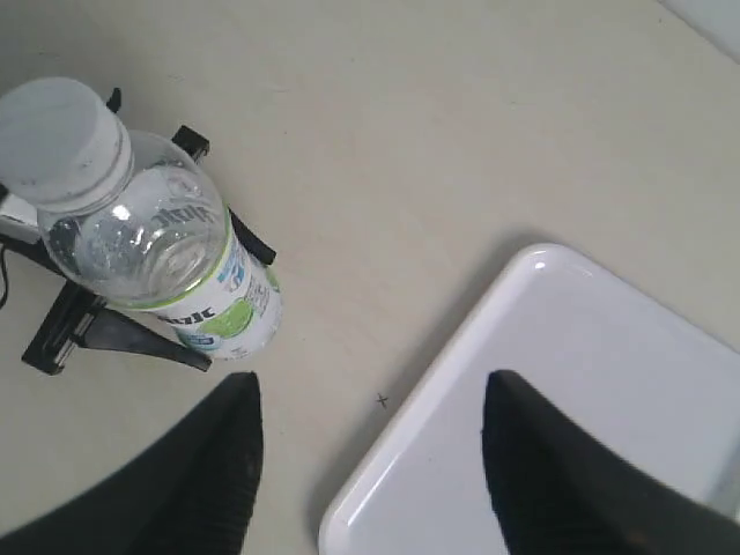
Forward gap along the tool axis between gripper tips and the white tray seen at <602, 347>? 23.7 centimetres
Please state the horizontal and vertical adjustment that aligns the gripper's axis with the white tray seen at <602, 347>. right 15.9 centimetres, down 11.9 centimetres
